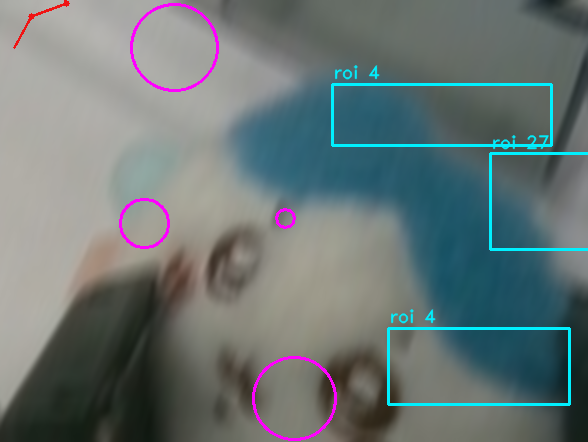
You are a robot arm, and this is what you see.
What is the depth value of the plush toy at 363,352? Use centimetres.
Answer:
That's 7.7 cm.
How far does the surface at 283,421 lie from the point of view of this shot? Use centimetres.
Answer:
The camera is 8.0 cm from the surface at 283,421.
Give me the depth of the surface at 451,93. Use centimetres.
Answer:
Somewhere near 11.5 cm.
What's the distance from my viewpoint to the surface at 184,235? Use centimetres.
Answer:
It's roughly 9.0 cm from the lens.
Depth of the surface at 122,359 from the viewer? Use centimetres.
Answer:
I'd say 7.6 cm.
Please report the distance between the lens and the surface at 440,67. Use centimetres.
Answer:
About 11.2 cm.
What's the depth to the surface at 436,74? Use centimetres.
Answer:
I'd say 11.4 cm.
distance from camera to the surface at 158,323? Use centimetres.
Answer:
Close to 8.8 cm.
